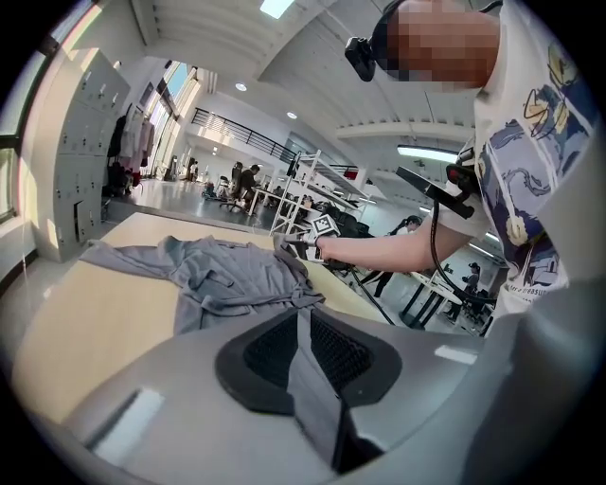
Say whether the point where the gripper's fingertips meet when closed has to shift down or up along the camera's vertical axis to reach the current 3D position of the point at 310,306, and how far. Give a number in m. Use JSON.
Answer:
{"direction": "down", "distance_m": 0.151}

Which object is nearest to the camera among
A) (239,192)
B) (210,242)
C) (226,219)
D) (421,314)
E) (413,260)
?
(413,260)

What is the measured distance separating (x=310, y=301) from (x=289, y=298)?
0.065 metres

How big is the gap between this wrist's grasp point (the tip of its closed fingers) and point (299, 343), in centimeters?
24.7

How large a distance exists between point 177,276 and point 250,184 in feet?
11.410

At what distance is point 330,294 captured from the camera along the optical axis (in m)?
0.561

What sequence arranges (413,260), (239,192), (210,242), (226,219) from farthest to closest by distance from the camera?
(239,192)
(226,219)
(210,242)
(413,260)

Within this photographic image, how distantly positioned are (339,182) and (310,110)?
161.9 centimetres

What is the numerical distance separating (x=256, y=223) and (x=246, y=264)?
112.52 inches

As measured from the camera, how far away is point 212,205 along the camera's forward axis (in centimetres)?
331.0

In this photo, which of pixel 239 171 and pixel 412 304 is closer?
pixel 412 304

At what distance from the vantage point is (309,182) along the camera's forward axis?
2.322m

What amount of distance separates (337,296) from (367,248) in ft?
0.912

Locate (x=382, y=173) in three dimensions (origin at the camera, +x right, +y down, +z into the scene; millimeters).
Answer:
(2348, -1928, 3593)

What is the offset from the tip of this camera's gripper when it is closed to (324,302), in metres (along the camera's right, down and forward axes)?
(0.076, 0.170, 0.375)

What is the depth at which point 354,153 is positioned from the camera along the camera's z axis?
3118mm

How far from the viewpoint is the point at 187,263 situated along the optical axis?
357mm

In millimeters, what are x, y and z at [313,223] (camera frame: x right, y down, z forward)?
(45, -60, 491)

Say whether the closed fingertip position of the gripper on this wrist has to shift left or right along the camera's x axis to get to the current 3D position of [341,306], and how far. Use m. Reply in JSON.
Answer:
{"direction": "right", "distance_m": 0.144}

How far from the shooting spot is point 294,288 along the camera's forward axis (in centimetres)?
45.3

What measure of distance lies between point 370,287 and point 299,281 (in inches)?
111.93

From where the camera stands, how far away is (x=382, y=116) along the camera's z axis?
1695 mm

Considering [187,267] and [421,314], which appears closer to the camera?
[187,267]

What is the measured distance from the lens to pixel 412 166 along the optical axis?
8.554ft

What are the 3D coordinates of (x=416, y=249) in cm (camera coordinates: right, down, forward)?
(28.6, 2.3, 29.8)

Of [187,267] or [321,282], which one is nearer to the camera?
[187,267]

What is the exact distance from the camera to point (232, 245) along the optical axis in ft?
2.009
